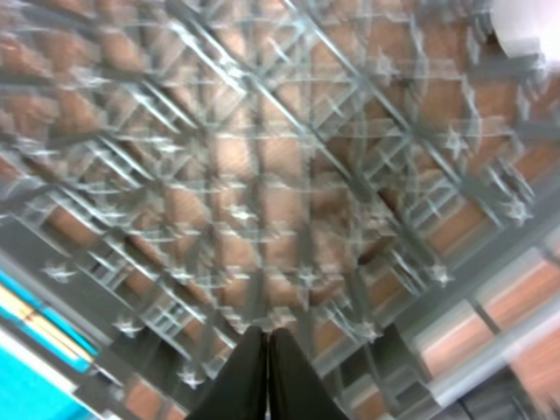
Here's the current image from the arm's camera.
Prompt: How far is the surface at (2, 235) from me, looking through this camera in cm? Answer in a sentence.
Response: Looking through the camera, the surface at (2, 235) is about 25.8 centimetres away.

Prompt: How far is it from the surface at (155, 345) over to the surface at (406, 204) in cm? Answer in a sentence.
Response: Measured point to point, the surface at (155, 345) and the surface at (406, 204) are 23.7 centimetres apart.

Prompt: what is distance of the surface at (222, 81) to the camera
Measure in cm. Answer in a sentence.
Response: Seen from the camera, the surface at (222, 81) lies at a depth of 26.9 centimetres.

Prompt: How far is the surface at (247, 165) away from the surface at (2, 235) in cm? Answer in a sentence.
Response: The Euclidean distance from the surface at (247, 165) to the surface at (2, 235) measures 18.1 centimetres.

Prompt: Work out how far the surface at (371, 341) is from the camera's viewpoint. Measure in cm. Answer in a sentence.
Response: The surface at (371, 341) has a depth from the camera of 28.9 centimetres.

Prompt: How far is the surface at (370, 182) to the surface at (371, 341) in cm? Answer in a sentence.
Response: In the real scene, the surface at (370, 182) and the surface at (371, 341) are separated by 12.0 centimetres, point to point.

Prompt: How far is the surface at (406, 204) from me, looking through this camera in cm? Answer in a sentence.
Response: Looking through the camera, the surface at (406, 204) is about 28.8 centimetres away.

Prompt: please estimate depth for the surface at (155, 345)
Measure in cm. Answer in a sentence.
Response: Relative to the camera, the surface at (155, 345) sits at a depth of 31.9 centimetres.

